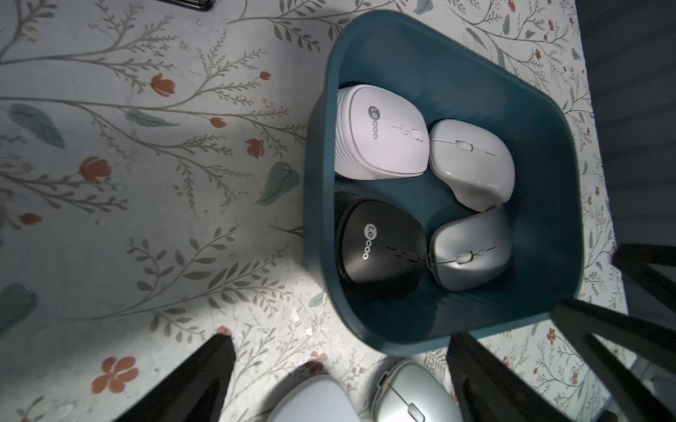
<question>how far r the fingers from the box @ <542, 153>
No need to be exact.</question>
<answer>25 cm</answer>
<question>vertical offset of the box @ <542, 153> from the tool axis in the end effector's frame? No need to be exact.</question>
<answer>3 cm up</answer>
